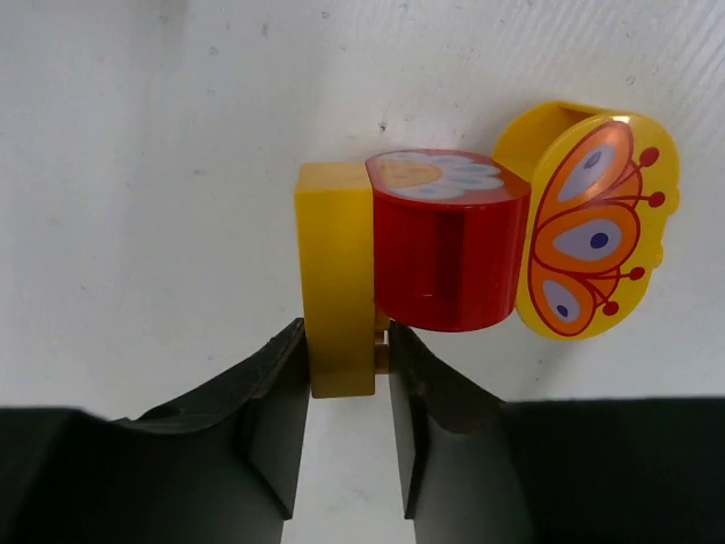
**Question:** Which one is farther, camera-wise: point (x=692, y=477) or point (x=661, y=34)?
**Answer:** Point (x=661, y=34)

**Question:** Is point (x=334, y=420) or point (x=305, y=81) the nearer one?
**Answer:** Point (x=305, y=81)

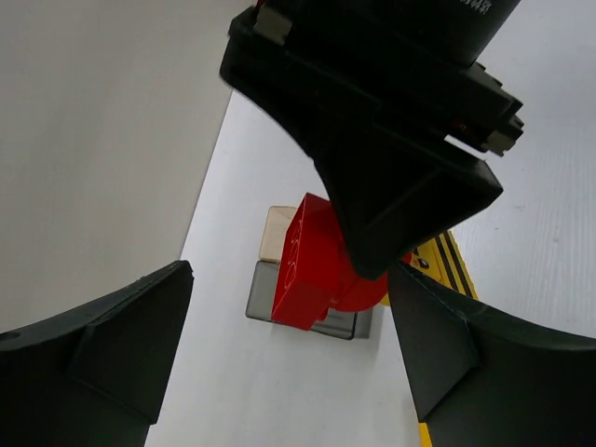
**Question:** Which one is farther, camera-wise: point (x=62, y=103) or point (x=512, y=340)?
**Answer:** Point (x=62, y=103)

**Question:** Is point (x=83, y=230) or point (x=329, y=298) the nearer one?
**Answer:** Point (x=329, y=298)

